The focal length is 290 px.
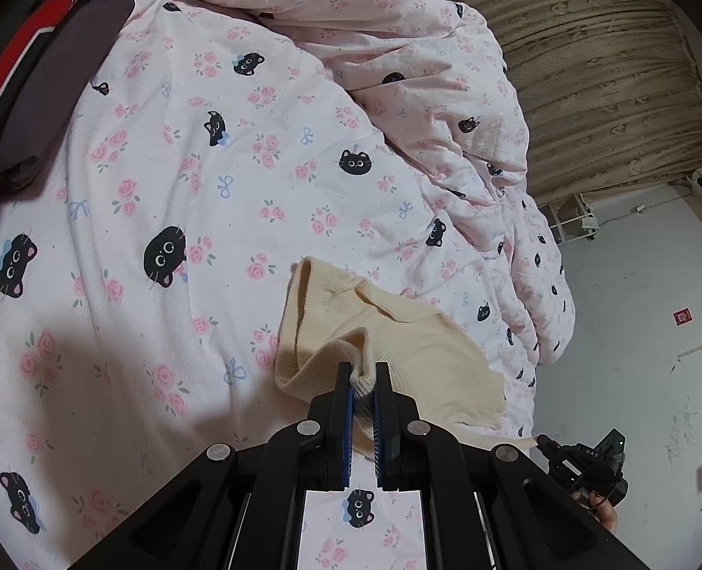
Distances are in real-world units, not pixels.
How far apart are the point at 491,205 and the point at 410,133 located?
17.1 centimetres

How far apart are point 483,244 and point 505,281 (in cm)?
10.4

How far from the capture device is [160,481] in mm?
92

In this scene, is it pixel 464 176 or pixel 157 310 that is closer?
pixel 157 310

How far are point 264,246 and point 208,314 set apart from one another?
0.069 metres

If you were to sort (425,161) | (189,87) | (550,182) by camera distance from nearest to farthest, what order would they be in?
(189,87), (425,161), (550,182)

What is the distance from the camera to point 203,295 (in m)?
0.152

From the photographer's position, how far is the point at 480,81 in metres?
0.262

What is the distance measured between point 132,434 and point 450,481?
0.437ft

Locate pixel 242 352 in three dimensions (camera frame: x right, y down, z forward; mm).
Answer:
(-63, 38, 156)

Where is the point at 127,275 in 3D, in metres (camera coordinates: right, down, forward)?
(-0.119, -0.007, 0.120)

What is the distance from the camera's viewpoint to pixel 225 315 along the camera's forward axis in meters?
0.160

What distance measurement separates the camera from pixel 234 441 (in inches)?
5.28

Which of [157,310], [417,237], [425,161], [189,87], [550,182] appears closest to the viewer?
[157,310]

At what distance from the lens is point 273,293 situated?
19.3cm

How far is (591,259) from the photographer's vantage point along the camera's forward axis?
1.465 meters

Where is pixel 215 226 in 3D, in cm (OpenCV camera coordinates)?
(-9.0, -4.0, 17.5)

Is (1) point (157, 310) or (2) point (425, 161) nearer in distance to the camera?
(1) point (157, 310)

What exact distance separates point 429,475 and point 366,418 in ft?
0.167

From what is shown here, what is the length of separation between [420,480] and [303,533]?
13.7cm

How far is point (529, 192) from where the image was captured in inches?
69.25

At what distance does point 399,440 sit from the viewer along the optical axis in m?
0.074

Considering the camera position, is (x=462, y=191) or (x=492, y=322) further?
(x=492, y=322)
